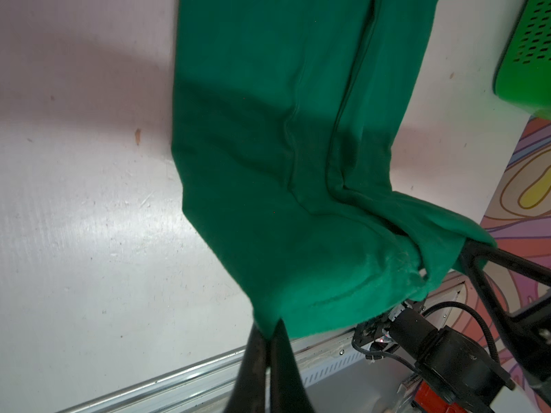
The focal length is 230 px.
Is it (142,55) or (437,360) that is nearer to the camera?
(142,55)

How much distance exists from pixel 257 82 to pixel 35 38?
4.84 inches

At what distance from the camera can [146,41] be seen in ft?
0.433

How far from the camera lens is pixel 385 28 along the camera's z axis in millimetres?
209

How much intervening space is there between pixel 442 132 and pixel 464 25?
114 millimetres

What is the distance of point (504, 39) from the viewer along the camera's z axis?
323 mm

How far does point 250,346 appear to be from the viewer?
0.077 metres

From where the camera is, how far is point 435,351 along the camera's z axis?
354 millimetres

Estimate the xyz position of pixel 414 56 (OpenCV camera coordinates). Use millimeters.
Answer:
(139, -141, 238)

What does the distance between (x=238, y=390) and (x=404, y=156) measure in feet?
1.030

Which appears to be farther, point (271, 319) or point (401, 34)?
point (401, 34)

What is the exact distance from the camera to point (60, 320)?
0.531ft

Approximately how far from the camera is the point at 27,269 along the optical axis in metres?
0.141

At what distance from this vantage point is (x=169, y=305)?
20.4 cm

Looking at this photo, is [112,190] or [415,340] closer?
[112,190]

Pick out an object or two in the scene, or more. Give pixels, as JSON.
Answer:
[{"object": "bright green plastic basket", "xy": [549, 53]}]

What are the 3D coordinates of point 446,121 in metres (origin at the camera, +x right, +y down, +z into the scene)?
(0.230, -0.108, 0.322)

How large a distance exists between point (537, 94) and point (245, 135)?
0.389 m
